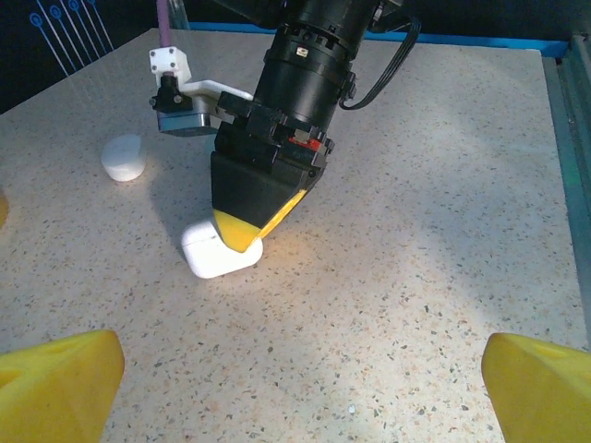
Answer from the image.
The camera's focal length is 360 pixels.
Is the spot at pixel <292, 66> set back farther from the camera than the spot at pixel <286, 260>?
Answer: no
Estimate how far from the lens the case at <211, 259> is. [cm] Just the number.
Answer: 26.3
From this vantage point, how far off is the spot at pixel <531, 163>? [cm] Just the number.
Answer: 34.3
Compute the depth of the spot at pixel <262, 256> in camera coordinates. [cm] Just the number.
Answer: 29.2
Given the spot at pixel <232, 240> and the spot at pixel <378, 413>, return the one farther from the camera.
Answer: spot at pixel <232, 240>
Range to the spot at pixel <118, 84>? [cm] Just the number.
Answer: 55.3
